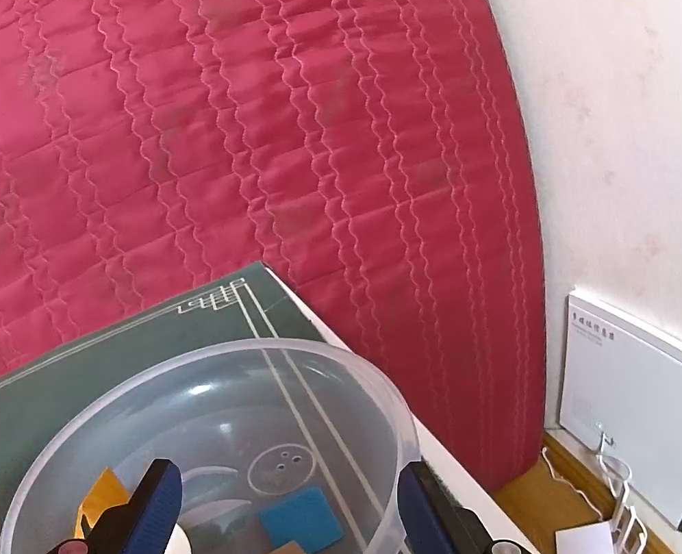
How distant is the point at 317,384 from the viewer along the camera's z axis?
0.259 m

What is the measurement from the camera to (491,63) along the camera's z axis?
608mm

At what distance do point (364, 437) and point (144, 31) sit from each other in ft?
1.706

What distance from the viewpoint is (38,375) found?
1.299 feet

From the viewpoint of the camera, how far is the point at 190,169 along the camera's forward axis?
0.492 meters

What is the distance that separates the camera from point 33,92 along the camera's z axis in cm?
38.8

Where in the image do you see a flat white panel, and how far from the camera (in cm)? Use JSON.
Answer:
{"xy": [649, 407], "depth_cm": 56.1}

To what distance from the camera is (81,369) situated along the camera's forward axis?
0.381 m

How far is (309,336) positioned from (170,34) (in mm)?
417

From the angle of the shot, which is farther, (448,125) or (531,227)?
(531,227)

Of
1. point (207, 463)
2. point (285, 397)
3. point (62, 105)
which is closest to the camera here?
point (207, 463)

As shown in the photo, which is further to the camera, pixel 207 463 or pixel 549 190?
pixel 549 190

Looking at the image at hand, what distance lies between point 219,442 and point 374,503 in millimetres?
108

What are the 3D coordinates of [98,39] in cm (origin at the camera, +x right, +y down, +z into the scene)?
(-28.2, -31.7, 40.7)

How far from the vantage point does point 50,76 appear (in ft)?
1.289

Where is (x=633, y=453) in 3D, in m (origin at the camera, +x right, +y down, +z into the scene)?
(0.568, 0.292, 0.608)

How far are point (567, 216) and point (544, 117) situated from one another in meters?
0.174

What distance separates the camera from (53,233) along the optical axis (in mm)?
441
